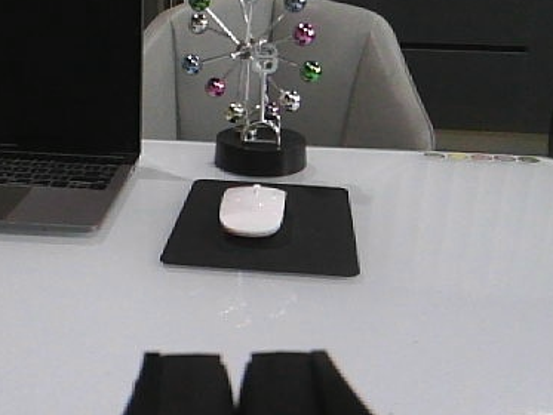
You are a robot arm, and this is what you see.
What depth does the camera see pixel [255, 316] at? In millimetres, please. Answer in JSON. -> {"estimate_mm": 526}
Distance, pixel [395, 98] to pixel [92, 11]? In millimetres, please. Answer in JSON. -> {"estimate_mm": 412}
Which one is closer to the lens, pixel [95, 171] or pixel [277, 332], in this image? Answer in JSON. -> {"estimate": "pixel [277, 332]"}
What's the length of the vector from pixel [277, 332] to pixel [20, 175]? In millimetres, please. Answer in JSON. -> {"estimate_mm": 374}
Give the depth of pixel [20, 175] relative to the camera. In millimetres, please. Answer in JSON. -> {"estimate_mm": 741}
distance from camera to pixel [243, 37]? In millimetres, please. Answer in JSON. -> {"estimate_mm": 1086}
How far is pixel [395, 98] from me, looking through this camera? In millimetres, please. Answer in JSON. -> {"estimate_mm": 981}
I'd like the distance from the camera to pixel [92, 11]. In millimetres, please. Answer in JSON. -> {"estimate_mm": 788}
